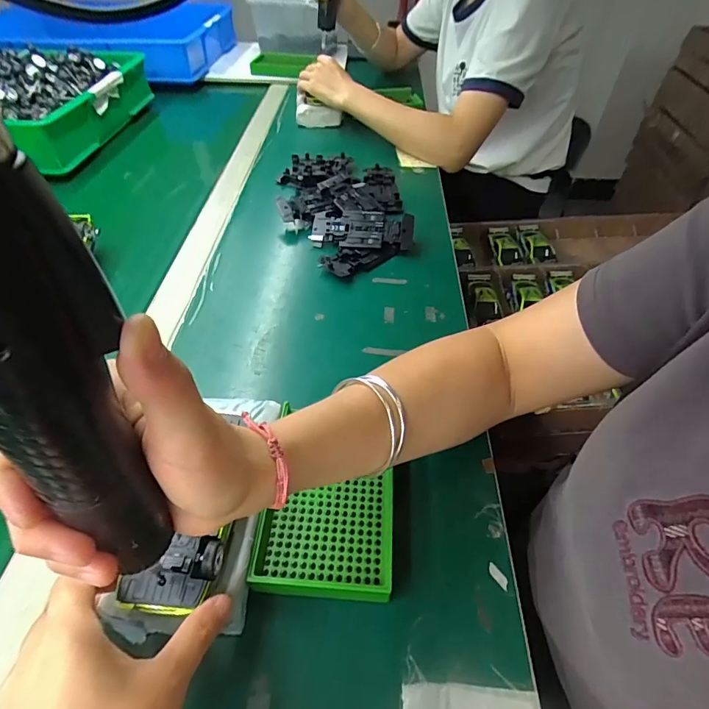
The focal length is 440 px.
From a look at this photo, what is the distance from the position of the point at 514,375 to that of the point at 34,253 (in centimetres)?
28.2

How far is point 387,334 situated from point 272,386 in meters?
0.132

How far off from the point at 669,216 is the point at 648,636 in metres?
0.914

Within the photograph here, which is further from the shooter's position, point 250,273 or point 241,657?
point 250,273

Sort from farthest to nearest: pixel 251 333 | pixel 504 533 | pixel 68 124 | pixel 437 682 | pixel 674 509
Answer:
pixel 68 124 → pixel 251 333 → pixel 504 533 → pixel 437 682 → pixel 674 509

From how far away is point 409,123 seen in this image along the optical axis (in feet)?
2.312

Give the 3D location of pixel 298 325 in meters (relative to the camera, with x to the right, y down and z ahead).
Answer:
(-0.058, -0.030, 0.456)

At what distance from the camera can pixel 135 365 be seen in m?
0.128

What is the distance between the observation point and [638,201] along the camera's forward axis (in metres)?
1.299

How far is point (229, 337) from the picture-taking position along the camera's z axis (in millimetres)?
444

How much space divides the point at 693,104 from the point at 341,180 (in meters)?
1.108

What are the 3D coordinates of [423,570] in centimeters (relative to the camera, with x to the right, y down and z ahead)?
(4.7, 14.8, 29.9)

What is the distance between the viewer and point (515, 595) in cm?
28.9

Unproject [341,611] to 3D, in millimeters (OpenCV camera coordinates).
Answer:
(-8, 164, 278)

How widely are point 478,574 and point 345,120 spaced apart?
0.795m

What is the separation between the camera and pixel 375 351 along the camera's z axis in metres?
0.433

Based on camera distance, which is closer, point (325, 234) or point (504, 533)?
point (504, 533)

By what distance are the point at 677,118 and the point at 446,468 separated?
1.351 metres

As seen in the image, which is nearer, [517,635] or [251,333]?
[517,635]

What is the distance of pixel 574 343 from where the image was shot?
280 mm

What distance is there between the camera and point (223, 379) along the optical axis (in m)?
0.403

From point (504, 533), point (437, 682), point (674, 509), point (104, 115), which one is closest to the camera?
point (674, 509)

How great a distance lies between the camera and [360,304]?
18.79 inches
